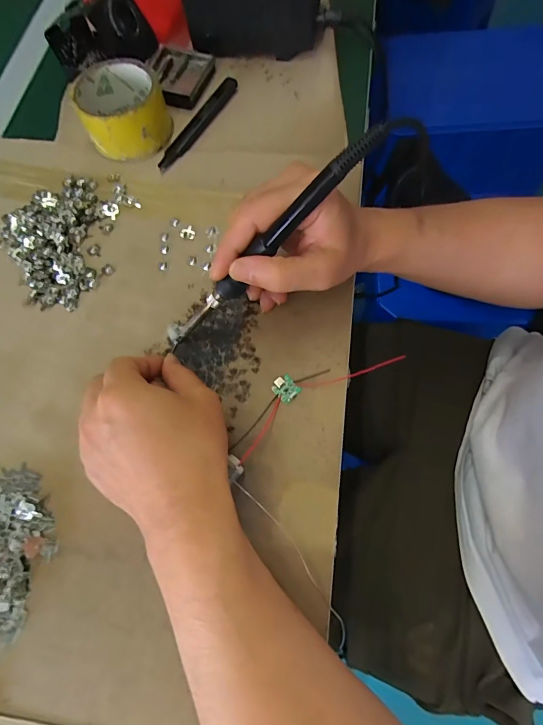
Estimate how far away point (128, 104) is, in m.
0.36
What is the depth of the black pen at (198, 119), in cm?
39.8
